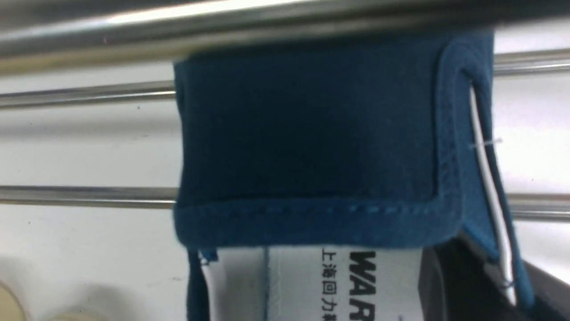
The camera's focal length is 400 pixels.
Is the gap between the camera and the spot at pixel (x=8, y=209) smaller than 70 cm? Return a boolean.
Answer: true
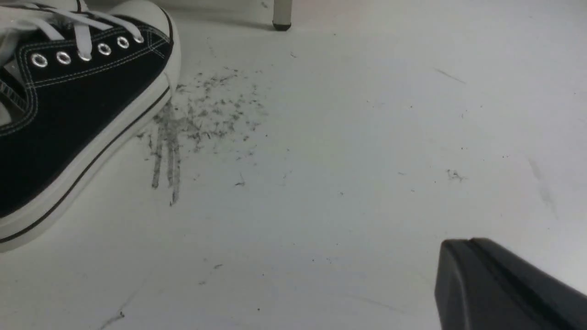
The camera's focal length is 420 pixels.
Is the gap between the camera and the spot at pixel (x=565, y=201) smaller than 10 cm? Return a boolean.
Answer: false
